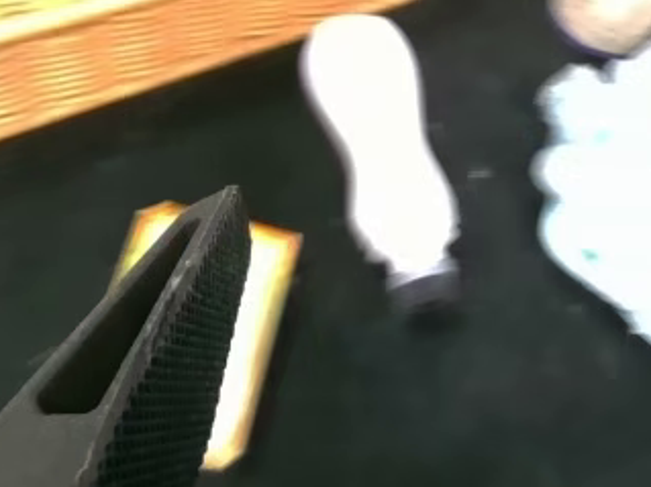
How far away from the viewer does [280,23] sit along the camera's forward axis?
33.6 cm

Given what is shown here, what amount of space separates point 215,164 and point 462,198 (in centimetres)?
12.3

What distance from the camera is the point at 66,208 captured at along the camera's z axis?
31.1cm

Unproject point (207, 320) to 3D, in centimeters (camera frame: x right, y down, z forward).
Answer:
(-1.8, 1.2, 10.6)

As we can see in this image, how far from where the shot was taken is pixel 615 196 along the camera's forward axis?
26.3cm

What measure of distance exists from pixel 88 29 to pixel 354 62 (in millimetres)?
112

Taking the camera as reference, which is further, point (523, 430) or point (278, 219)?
point (278, 219)

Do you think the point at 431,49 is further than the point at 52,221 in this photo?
Yes

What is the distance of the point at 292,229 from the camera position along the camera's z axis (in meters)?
0.318

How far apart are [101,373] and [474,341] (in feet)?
0.785

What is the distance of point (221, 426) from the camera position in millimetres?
265

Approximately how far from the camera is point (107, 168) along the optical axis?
320mm

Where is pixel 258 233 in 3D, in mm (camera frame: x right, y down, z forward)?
(-28, -5, 295)

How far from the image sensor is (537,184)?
34.1 cm

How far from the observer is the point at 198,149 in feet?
1.077

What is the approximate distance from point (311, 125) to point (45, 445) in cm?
27.5

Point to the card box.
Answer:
(237, 337)

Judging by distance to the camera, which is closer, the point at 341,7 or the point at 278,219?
the point at 278,219
